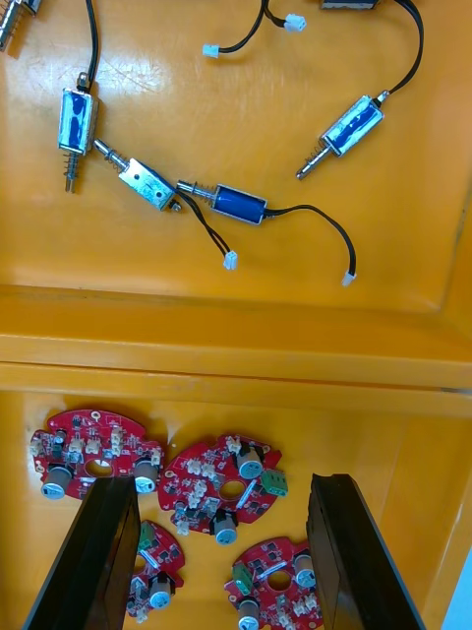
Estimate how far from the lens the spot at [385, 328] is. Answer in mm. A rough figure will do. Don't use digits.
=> Two hundred twenty-seven millimetres.
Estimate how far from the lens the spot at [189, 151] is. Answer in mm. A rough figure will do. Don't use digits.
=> Two hundred twenty millimetres.
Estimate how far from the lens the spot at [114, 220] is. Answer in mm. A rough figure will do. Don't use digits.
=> Two hundred thirty-one millimetres.
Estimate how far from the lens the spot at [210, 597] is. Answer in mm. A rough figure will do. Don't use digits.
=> Three hundred twenty-two millimetres.
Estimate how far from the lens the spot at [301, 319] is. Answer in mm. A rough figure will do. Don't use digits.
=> Two hundred thirty-one millimetres.
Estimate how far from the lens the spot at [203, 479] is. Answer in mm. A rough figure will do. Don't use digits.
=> Two hundred seventy millimetres.
